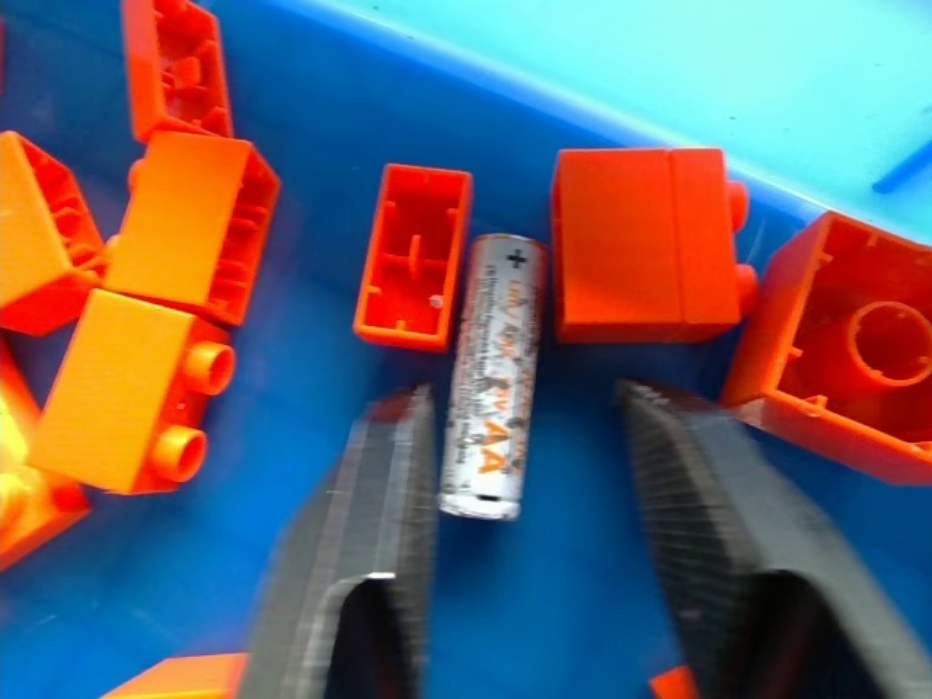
Q1. What's your best estimate of how long the battery is? Use centimeters.
A1. 4.9

Q2. how far away is the battery from the camera in this shot
Use centimeters.
A2. 10.0

Q3. Tell me if the battery would slide into a 3.4 cm opening without touching the sides.
A3. Yes.

